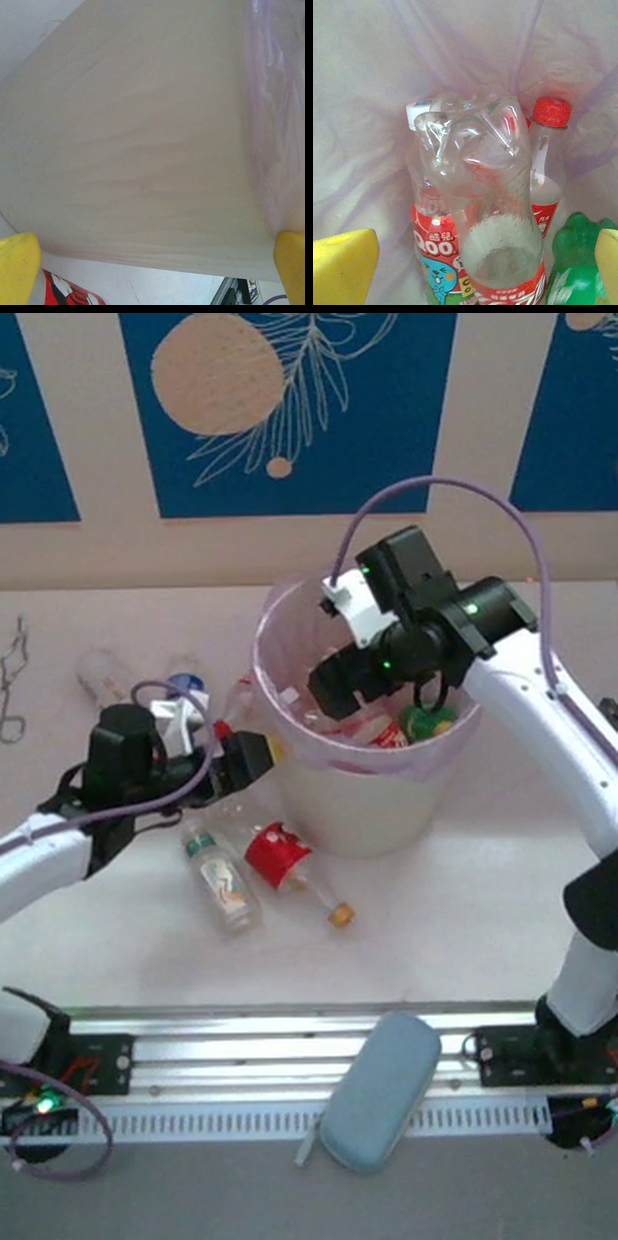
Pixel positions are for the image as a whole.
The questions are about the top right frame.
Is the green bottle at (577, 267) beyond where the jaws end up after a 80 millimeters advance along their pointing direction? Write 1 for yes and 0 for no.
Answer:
0
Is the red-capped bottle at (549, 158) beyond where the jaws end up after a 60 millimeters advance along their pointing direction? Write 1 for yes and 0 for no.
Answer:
1
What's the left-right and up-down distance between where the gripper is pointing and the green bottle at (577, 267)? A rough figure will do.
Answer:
Right by 64 millimeters / down by 79 millimeters
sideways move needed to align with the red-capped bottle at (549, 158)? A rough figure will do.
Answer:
Right by 57 millimeters
